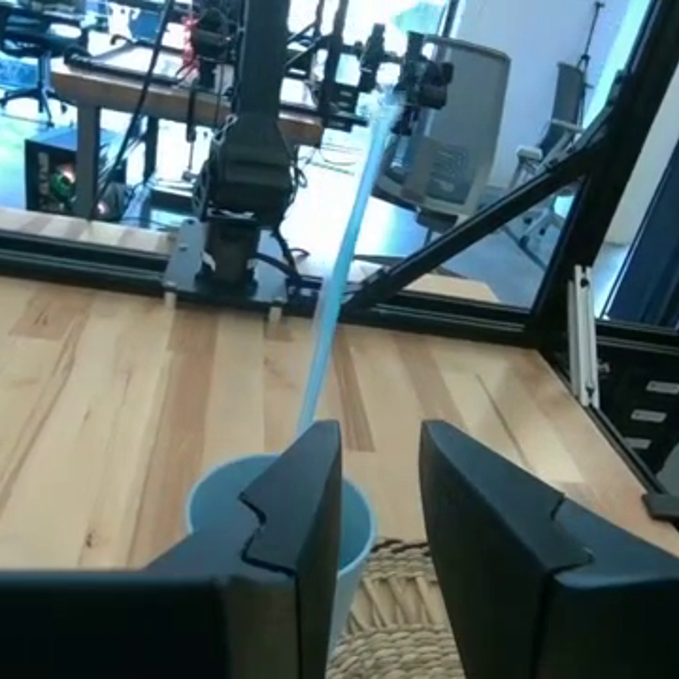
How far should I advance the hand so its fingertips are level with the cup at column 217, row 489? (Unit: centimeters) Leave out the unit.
13.9
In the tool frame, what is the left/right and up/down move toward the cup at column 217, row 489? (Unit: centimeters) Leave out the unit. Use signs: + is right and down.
[-6.0, 9.9]
